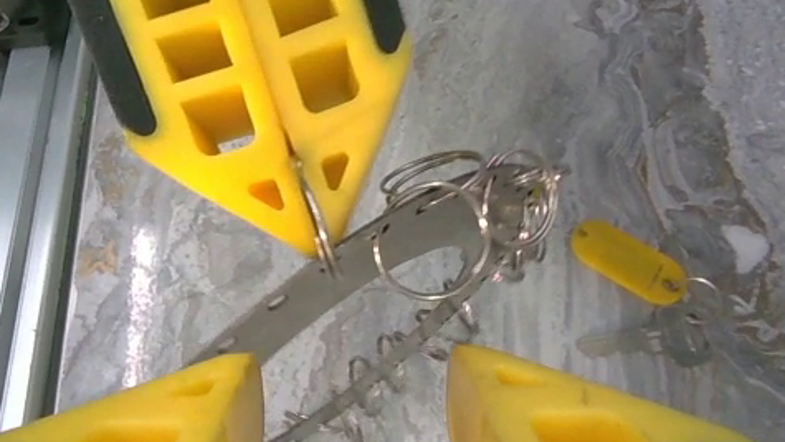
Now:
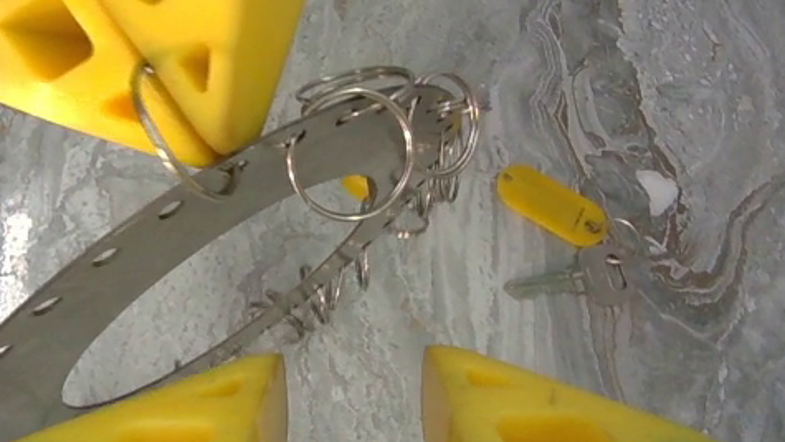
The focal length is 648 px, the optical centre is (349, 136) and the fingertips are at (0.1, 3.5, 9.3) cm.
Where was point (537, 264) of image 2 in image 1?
[612, 322]
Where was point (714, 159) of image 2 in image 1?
out of view
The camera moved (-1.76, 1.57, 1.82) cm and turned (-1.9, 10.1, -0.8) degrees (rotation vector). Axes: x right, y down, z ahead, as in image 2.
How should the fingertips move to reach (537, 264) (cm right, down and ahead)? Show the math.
Same point in image 1: (612, 322)
Lens distortion: small
Without the rotation = (612, 322) rotated by (1.9, -10.1, 0.8) degrees = (483, 293)
Parallax in x = 483 - 537 = -54 px
Pixels from centre = 483 - 349 = 134 px
Depth = (focal length * move right - pixels from centre * move ahead) / parallax = (648 * (-1.76) - 134 * 1.82) / (-54) = (-1140.48 - 243.88) / (-54) = -1384.36 / (-54) = 25.6 cm
Right of the camera = (x - centre x) * depth / focal length = (537 - 349) * 25.6 / 648 = 7.4 cm
Down from the camera = (y - centre y) * depth / focal length = (264 - 136) * 25.6 / 648 = 5.1 cm
Offset = (right, down, depth) - fingertips = (7.4, 5.1, 25.6) - (0.1, 3.5, 9.3) = (7.3, 1.6, 16.3) cm
Between the fingers? no
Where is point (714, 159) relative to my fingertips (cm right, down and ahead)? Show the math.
Same point in image 1: out of view, so can't triangulate
Depth: about 29.5 cm
Right of the camera: about 16.8 cm
Down from the camera: about 1.1 cm
Offset = (right, down, depth) - fingertips = (16.8, 1.1, 29.5) - (0.1, 3.5, 9.3) = (16.7, -2.4, 20.2) cm
Between the fingers? no
